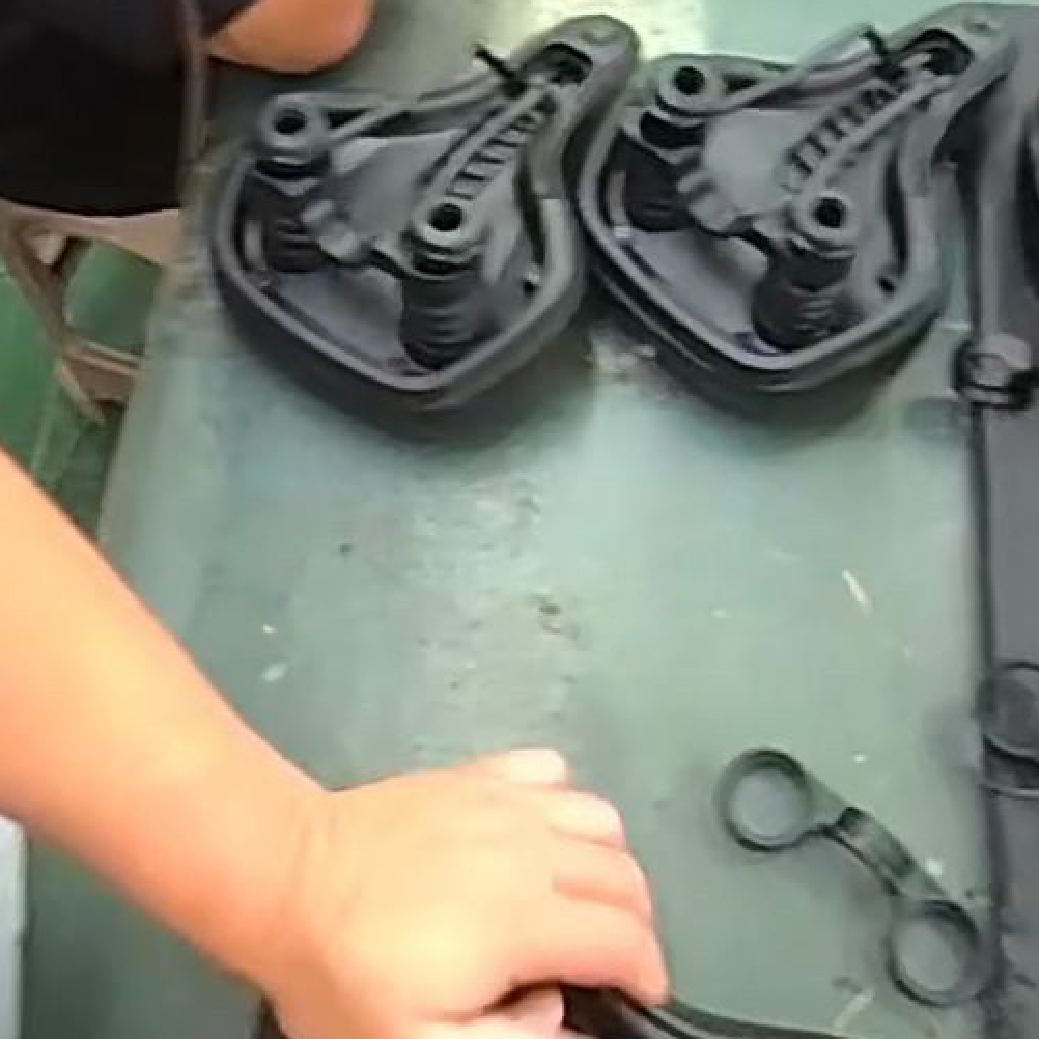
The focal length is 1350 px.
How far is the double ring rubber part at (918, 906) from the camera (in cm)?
54.5
